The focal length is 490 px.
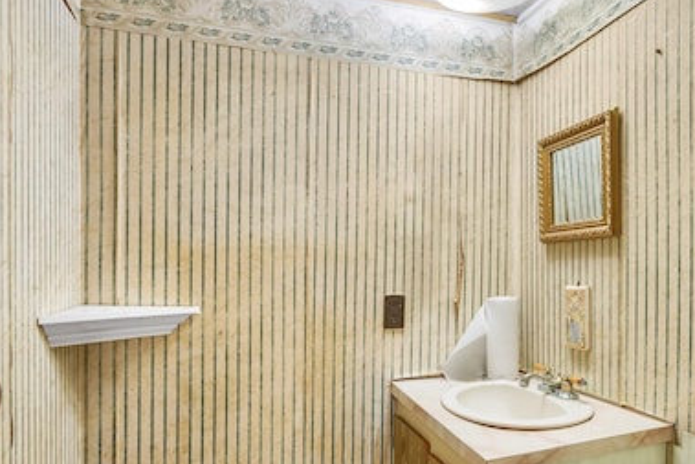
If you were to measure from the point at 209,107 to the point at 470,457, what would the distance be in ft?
4.61

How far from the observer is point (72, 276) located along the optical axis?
162 cm

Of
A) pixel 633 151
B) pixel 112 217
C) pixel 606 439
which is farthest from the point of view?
pixel 112 217

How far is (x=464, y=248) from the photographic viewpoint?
195cm

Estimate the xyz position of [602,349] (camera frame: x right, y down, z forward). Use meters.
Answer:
(0.83, 0.38, 1.45)

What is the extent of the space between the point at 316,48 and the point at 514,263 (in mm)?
1142

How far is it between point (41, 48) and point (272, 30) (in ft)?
2.39

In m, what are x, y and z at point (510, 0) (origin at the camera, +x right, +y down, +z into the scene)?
(0.56, -0.77, 1.63)

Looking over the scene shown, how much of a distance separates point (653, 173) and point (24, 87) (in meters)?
1.62

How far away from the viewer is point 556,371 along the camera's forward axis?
1.66 meters

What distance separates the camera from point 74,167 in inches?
65.2

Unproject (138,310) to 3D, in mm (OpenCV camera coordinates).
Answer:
(-625, 249, 1601)

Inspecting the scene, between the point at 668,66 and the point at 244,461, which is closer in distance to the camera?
the point at 668,66

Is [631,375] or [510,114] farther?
[510,114]

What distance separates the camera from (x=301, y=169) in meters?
1.85

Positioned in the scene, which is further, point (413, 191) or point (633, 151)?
point (413, 191)

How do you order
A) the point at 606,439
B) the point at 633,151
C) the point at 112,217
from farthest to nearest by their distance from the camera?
the point at 112,217 → the point at 633,151 → the point at 606,439

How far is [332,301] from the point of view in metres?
1.84

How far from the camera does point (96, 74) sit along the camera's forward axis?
174 cm

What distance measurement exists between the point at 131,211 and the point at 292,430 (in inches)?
36.5

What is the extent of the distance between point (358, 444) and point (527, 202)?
3.83 ft

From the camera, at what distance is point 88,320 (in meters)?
1.37

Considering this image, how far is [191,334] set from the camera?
1746 millimetres
